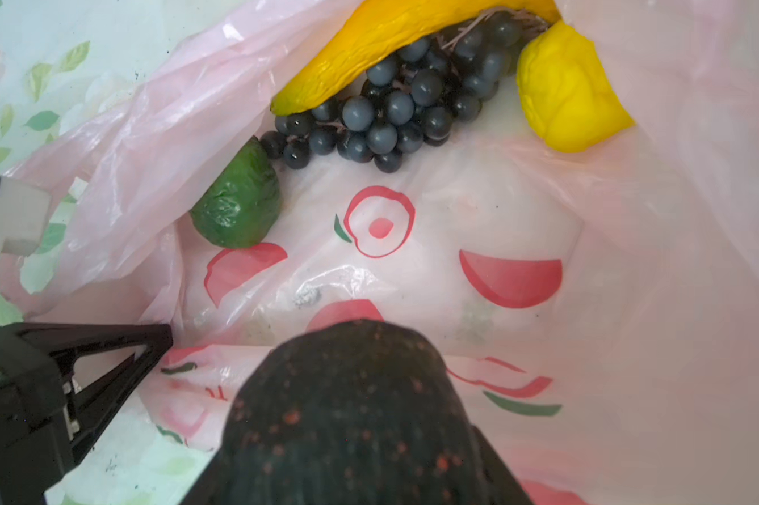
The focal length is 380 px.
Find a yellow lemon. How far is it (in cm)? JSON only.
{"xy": [577, 115], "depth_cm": 20.0}
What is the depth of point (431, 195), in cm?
24.7
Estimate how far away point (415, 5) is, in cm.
18.3
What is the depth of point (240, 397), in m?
0.074
